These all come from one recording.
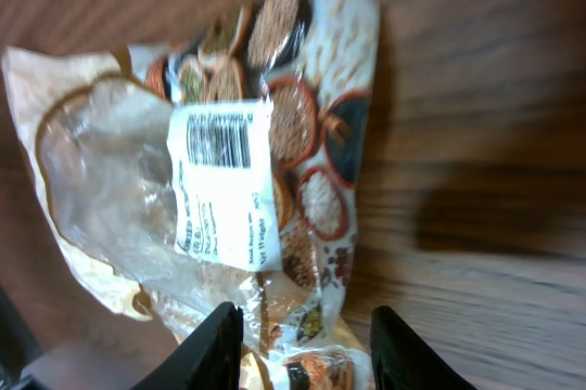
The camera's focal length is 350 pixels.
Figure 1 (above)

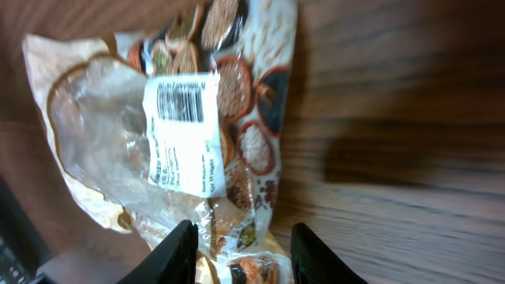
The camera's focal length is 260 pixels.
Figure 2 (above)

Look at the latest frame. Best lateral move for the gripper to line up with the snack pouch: left.
